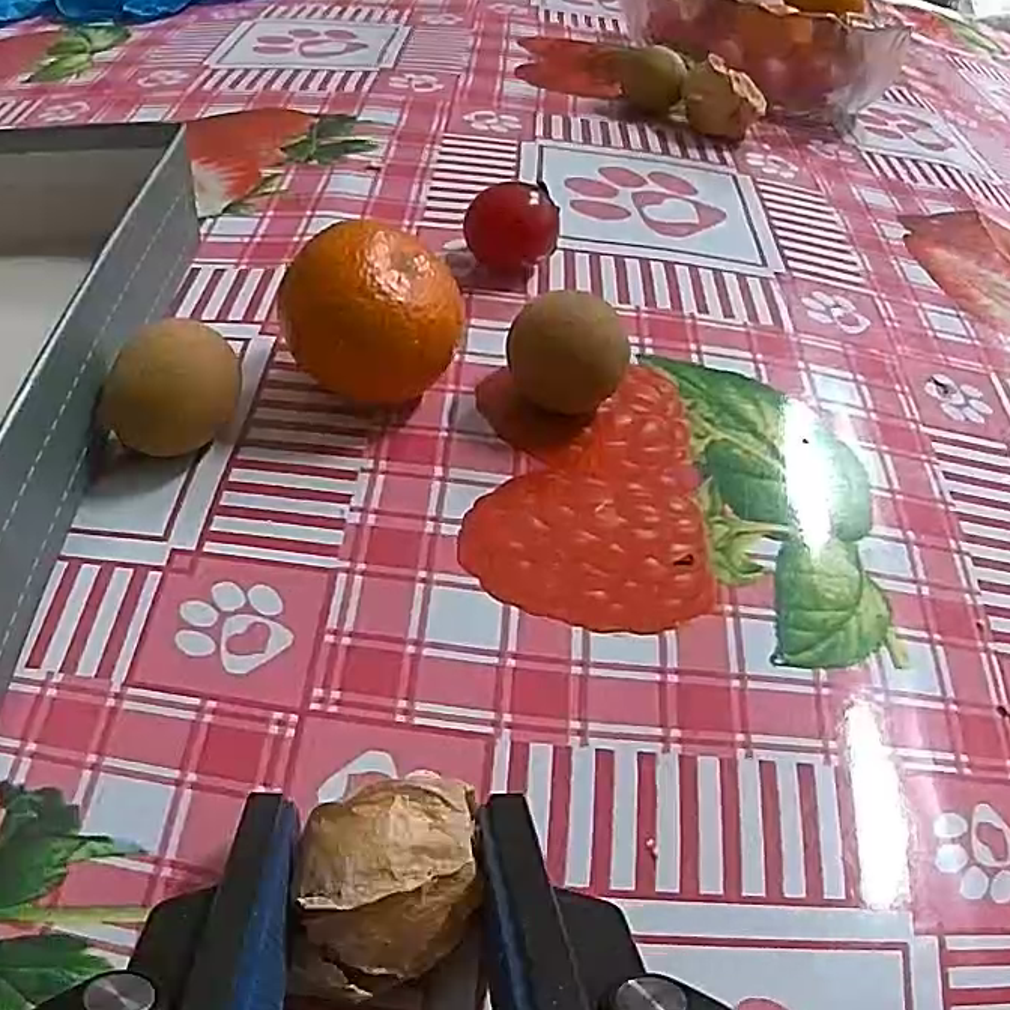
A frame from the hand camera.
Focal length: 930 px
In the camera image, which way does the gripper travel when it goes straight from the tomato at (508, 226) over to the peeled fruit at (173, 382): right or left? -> left
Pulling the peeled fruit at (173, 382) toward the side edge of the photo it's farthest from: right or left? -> right
